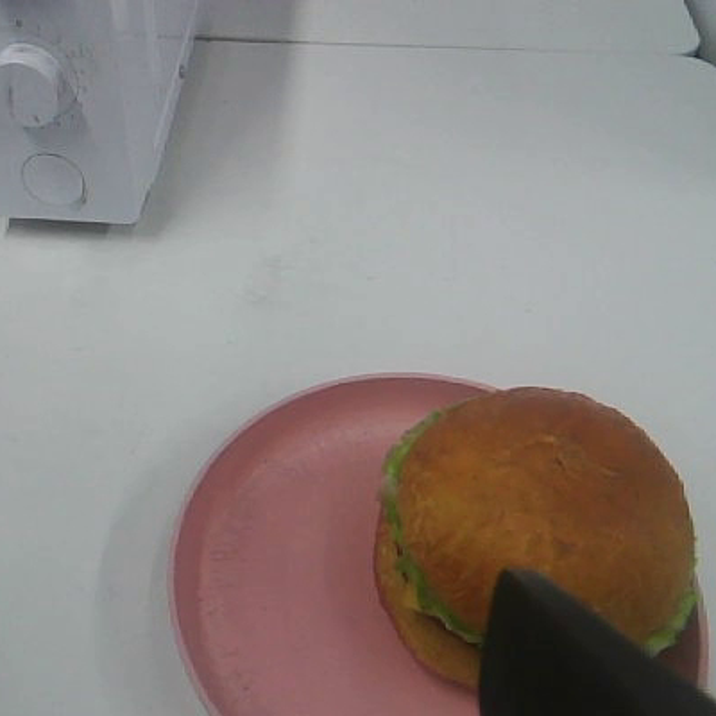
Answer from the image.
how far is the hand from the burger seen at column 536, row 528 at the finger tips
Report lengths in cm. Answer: 18.1 cm
